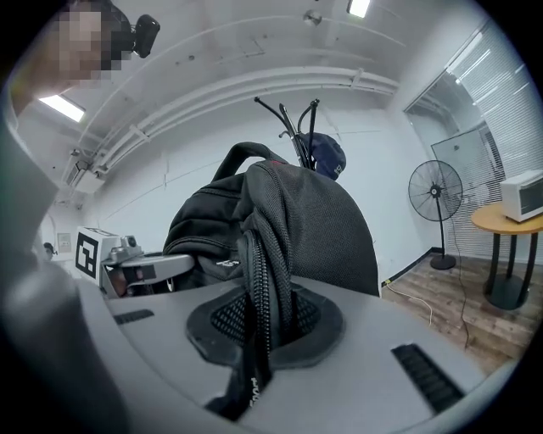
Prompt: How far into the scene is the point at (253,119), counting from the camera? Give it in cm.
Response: Estimated at 154.6 cm.

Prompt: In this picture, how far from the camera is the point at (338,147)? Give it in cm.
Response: Roughly 40.1 cm from the viewpoint.

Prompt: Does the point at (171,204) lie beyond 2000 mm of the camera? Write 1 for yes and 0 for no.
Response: 0

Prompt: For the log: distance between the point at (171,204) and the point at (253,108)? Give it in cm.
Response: I'd say 180.2 cm.

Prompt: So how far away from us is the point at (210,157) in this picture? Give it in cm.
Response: 150.9 cm.

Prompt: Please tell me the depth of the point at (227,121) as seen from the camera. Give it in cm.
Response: 155.9 cm, roughly.

